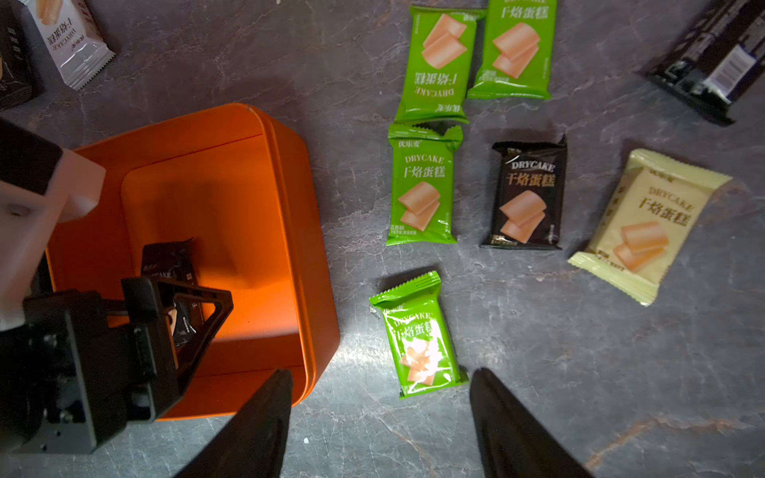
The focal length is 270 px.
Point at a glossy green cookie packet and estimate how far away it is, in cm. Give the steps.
Position in the image: (417, 335)
Edge pixels: (389, 341), (447, 327)
Size in the image = sqrt((447 - 389)**2 + (341 - 327)**2) = 60 px
Actual size ~ 4.5 cm
Depth = focal length * actual size / size in the image = 270 * 4.5 / 60 = 20.2 cm
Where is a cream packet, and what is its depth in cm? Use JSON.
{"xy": [650, 224], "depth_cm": 17.2}
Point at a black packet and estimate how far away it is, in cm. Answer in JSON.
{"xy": [526, 194], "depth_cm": 18.1}
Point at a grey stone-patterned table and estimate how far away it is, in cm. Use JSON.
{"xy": [620, 373], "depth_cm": 19.3}
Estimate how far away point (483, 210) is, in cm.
20.2
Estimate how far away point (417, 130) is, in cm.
19.2
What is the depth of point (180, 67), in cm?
23.5
